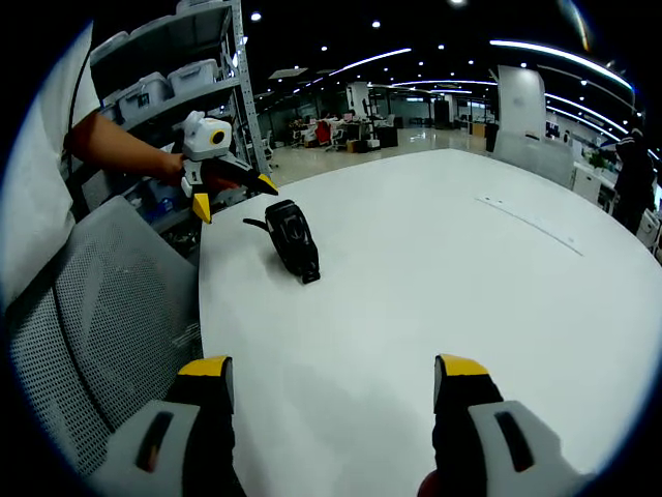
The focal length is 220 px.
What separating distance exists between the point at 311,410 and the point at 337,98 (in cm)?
697.7

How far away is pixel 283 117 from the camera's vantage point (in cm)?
528.8

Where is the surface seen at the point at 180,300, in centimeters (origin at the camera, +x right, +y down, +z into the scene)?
(-22.6, 6.6, 25.6)

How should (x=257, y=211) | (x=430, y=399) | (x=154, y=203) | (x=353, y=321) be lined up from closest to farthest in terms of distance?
(x=430, y=399), (x=353, y=321), (x=257, y=211), (x=154, y=203)

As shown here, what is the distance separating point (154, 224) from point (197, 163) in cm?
93.4

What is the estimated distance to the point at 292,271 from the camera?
0.957 feet

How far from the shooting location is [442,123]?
511.7cm

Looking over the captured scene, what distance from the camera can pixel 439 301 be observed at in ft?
0.73

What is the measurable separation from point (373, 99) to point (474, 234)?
21.572 ft

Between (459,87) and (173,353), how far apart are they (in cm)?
747.6

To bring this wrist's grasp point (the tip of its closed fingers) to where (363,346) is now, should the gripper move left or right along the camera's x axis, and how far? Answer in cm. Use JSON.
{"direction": "right", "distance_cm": 2.3}

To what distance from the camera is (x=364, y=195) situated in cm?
49.0

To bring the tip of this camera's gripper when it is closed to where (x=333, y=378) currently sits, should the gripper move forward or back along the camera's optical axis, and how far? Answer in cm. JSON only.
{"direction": "forward", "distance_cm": 4.6}

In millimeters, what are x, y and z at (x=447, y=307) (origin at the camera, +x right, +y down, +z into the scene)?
(123, 56, 213)

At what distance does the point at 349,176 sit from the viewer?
626 mm

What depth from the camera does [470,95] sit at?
411.3 cm

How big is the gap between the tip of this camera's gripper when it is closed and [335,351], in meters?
0.07

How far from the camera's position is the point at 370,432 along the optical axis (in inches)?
5.00

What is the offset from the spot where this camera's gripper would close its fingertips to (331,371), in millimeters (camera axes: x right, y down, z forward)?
(-7, 42, 52)

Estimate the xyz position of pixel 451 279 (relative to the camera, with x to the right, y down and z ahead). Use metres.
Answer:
(0.145, 0.029, 0.245)

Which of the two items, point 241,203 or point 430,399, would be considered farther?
point 241,203

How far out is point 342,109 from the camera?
540.5cm

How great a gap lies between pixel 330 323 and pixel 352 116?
560.3cm

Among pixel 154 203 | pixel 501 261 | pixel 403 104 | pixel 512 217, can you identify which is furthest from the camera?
pixel 403 104

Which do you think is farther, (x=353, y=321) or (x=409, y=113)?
(x=409, y=113)

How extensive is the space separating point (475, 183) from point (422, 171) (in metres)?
0.17
